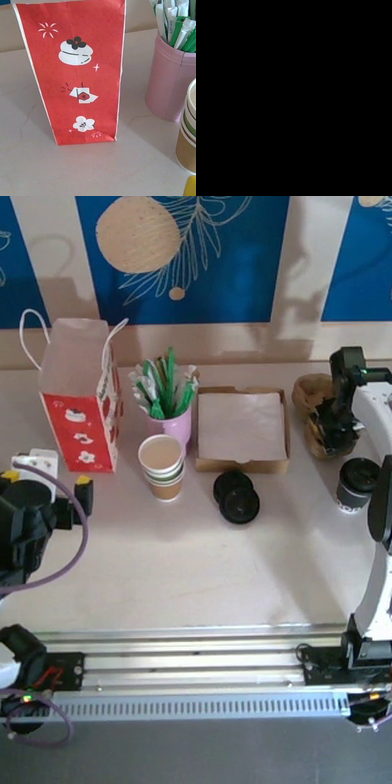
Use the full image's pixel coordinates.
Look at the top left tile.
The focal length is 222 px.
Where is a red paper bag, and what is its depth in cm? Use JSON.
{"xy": [74, 61], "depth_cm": 26.8}
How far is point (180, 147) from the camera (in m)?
0.324
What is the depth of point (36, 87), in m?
0.522
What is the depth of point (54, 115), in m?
0.345
